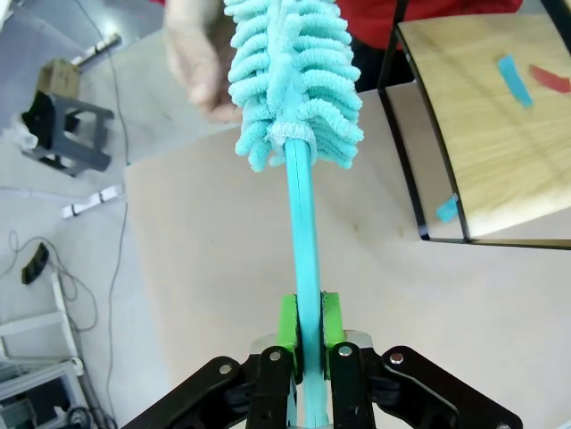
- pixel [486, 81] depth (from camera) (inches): 9.0
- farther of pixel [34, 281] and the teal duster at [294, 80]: pixel [34, 281]
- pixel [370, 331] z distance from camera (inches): 15.6
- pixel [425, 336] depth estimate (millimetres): 385
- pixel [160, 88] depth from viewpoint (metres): 1.470
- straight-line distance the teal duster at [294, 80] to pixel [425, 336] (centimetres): 37.3
